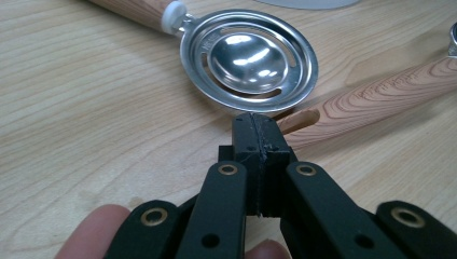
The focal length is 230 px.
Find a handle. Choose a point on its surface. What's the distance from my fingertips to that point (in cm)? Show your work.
Where the fingertips would meet: at (249, 133), depth: about 11.2 cm
Handle: at (379, 99), depth: about 11.3 cm
Ahead = object depth - fingertip depth = 11.3 - 11.2 = 0.1 cm
Right of the fingertips: about 6.4 cm
Down from the fingertips: about -1.6 cm
Distance = sqrt(ahead^2 + right^2 + down^2) = sqrt(0.1^2 + 6.4^2 + (-1.6)^2) = 6.6 cm
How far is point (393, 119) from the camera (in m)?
0.135
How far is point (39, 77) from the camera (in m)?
0.114
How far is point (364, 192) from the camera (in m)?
0.111
